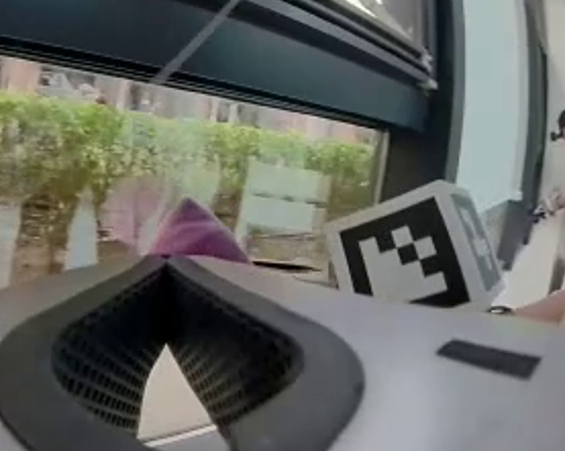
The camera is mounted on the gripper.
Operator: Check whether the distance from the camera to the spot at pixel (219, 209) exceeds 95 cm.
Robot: No.
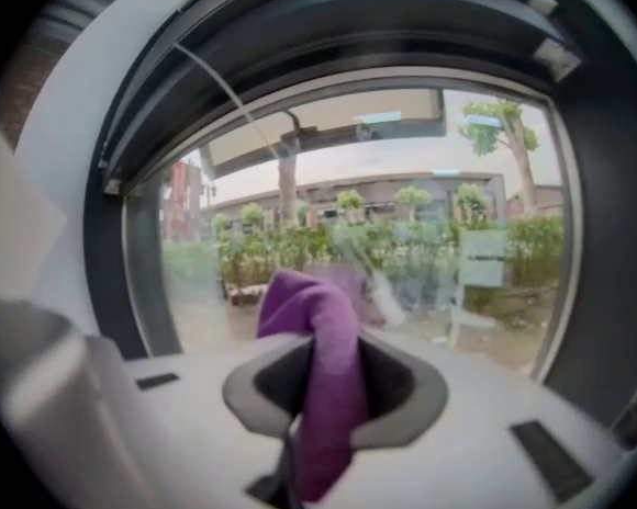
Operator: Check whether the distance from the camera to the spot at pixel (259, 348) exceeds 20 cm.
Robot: No.
